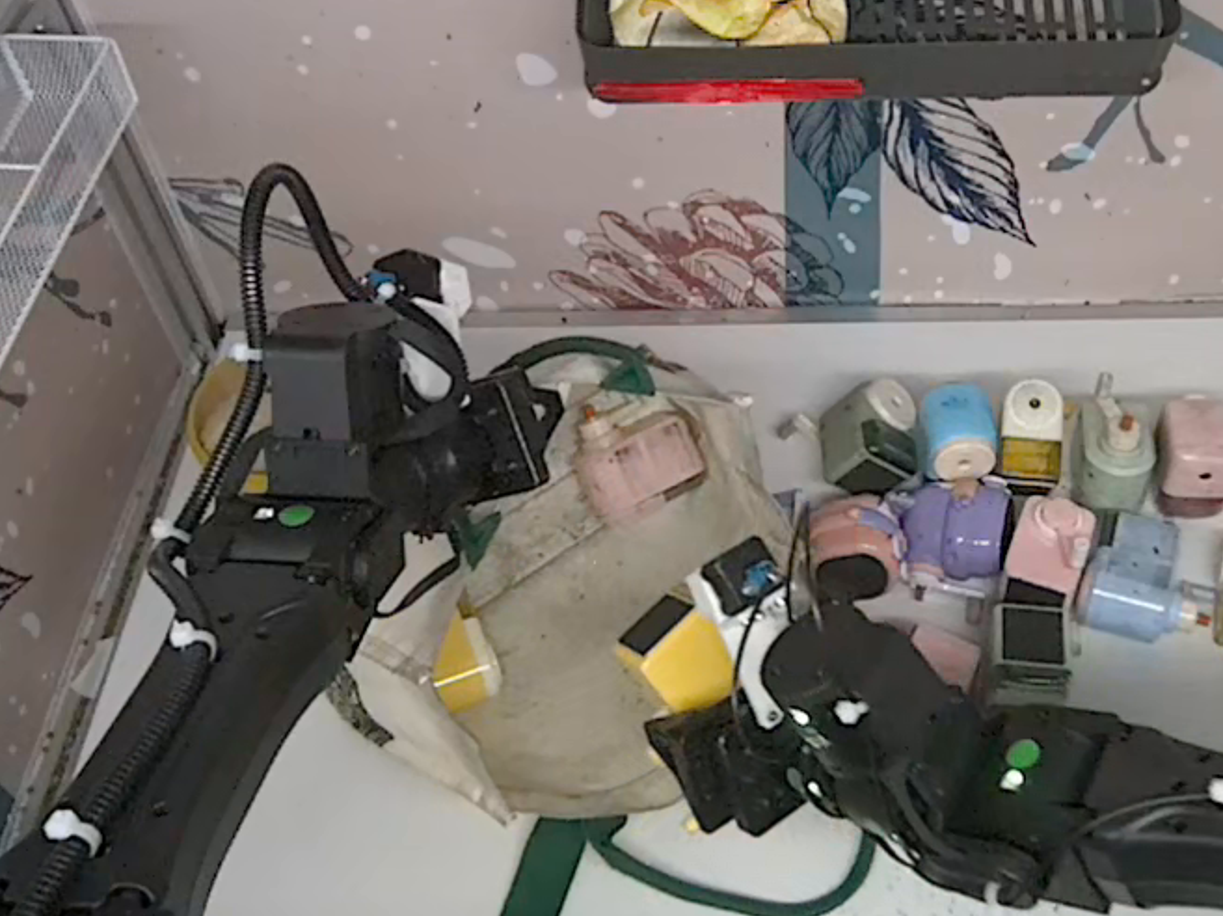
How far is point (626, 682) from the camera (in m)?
0.795
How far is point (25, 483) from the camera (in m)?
1.017
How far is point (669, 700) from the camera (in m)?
0.770
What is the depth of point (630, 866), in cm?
87.9
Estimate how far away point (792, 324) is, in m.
1.278
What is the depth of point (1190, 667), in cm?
99.2
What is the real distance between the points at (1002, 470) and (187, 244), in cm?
74.6
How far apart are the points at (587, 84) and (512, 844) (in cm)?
51.9
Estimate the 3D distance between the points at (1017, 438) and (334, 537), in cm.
60.2
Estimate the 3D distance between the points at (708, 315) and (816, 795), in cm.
66.6
